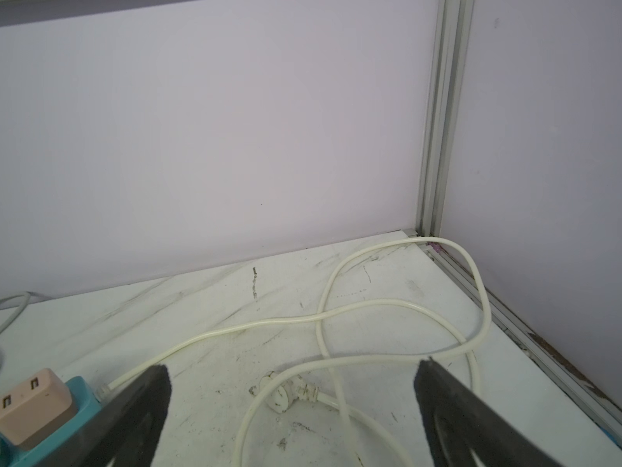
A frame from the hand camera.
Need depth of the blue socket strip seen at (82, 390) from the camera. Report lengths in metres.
0.249 metres
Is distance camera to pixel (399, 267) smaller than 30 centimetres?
No
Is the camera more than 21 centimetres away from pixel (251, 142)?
Yes
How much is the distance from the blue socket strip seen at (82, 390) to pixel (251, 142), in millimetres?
348 millimetres
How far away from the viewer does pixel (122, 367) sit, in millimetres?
303 millimetres
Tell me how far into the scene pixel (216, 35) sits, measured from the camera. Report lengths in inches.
13.0 inches
